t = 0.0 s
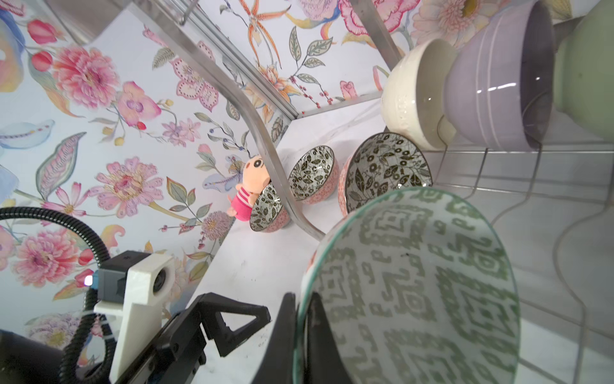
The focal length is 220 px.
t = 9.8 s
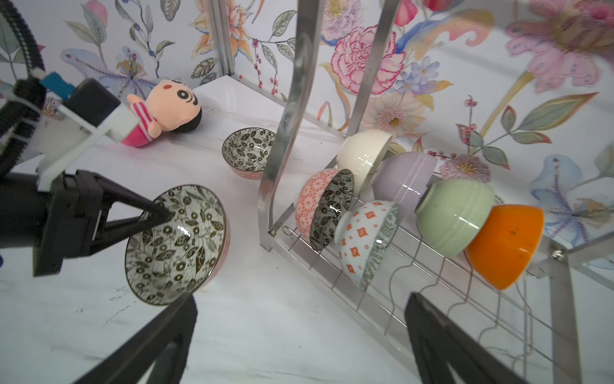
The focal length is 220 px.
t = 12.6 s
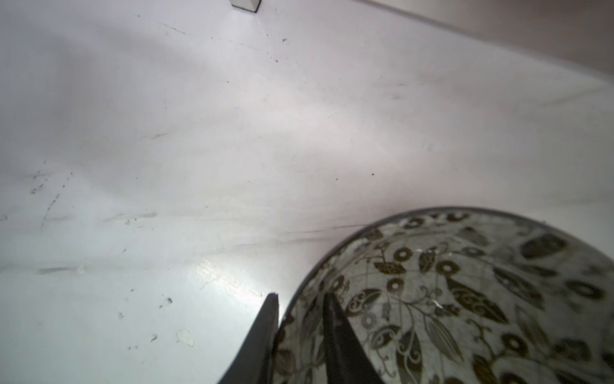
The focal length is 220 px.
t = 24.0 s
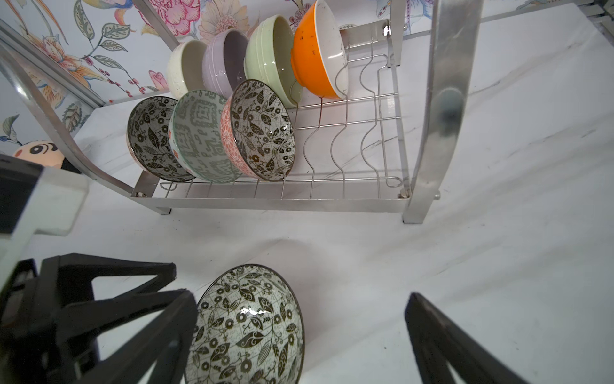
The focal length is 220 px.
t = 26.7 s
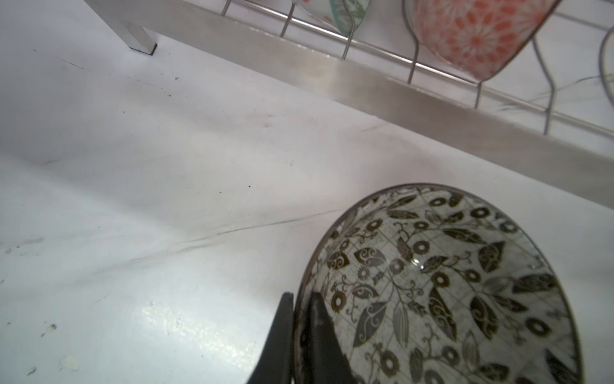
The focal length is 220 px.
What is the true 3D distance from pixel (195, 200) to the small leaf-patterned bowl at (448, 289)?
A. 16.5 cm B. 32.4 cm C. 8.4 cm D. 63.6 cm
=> A
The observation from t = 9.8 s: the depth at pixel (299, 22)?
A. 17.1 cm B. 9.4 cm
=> A
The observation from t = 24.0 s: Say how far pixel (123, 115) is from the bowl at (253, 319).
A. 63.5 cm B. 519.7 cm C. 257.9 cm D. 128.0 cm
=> A
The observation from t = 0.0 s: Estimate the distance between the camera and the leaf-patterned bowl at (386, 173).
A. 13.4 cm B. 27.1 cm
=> B
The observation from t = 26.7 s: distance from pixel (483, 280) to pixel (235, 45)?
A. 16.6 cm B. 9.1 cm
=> A
